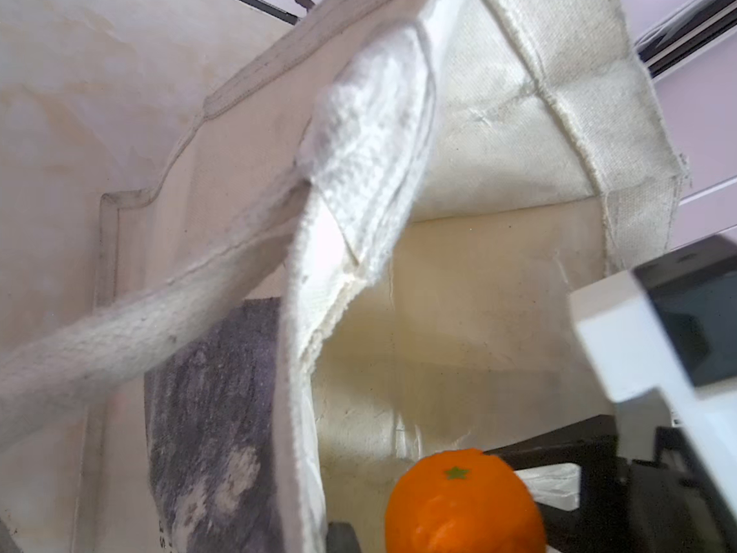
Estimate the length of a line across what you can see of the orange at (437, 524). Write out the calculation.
Physical size ≈ 6.1 cm
Endpoints: (386, 541), (530, 495)
Size in the image = sqrt((530 - 386)^2 + (541 - 495)^2) = 151 px
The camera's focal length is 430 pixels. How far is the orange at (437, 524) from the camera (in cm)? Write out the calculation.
Depth = focal length * physical size / size in the image = 430 * 6.1 / 151 = 17.4 cm
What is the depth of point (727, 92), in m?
0.660
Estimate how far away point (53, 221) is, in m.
0.306
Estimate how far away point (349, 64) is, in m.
0.072
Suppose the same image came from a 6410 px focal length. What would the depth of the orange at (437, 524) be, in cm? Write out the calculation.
Depth = focal length * physical size / size in the image = 6410 * 6.1 / 151 = 258.9 cm
